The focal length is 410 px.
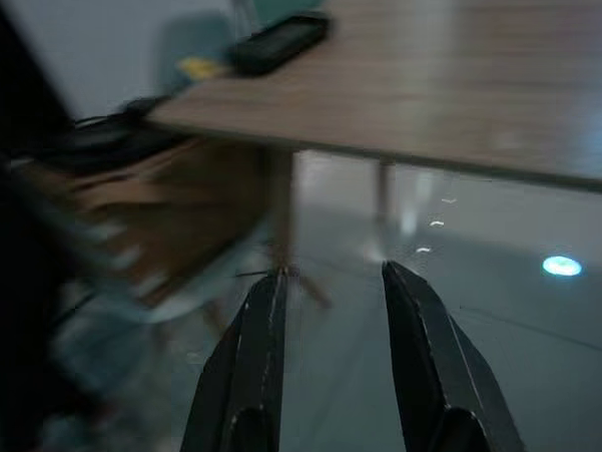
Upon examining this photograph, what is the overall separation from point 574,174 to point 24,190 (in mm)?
909

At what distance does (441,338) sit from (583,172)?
0.319 metres

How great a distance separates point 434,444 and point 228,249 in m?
0.823

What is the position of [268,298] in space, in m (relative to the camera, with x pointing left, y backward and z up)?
(0.007, -0.092, -0.016)

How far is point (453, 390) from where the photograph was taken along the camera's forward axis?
68 mm

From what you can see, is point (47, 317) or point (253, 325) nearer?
point (253, 325)

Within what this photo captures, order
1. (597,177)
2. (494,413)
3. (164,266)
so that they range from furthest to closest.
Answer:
(164,266) > (597,177) > (494,413)

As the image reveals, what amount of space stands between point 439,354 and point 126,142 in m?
0.827

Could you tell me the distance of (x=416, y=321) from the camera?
0.269 ft

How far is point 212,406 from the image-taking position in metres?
0.068

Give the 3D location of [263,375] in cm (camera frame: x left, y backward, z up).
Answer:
(0.6, -7.1, -2.6)

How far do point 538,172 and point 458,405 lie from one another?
0.327m

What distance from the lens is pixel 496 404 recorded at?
6.7 centimetres

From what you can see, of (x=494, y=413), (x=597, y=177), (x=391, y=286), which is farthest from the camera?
(x=597, y=177)

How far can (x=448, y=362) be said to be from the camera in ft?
0.238

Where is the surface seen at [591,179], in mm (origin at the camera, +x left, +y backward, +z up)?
(-226, -317, 36)

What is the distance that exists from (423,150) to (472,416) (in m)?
0.352

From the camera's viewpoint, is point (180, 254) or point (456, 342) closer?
point (456, 342)

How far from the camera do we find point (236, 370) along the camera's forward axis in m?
0.073

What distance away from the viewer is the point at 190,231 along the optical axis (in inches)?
31.82

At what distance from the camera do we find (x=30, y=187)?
800 mm

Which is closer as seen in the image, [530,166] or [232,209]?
[530,166]

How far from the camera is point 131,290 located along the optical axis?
2.551ft
